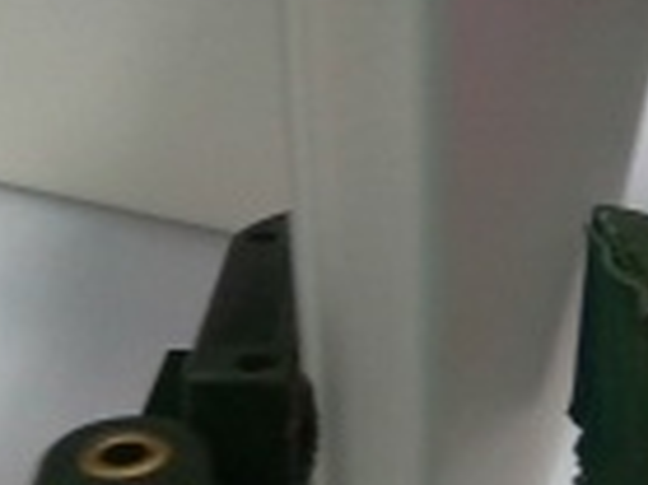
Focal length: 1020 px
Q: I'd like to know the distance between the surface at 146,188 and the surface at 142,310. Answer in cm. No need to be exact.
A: 3
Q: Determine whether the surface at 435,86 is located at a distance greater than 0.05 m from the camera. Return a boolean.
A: True
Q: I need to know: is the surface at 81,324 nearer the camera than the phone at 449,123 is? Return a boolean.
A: False
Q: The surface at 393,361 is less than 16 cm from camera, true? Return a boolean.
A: True
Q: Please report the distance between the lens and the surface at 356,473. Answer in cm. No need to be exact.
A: 9
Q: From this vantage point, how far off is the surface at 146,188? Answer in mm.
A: 269
